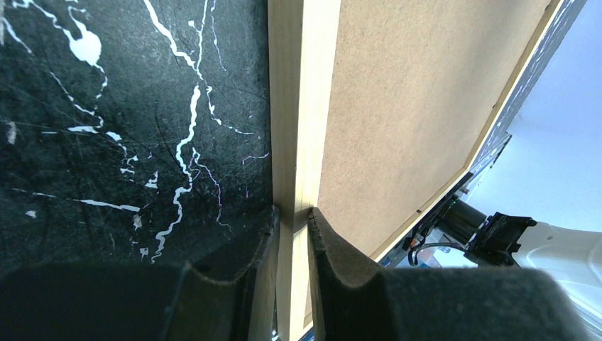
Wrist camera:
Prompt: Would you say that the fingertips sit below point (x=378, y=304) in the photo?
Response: no

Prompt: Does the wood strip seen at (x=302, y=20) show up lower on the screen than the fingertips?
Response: no

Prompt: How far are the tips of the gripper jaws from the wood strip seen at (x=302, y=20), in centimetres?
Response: 8.8 cm

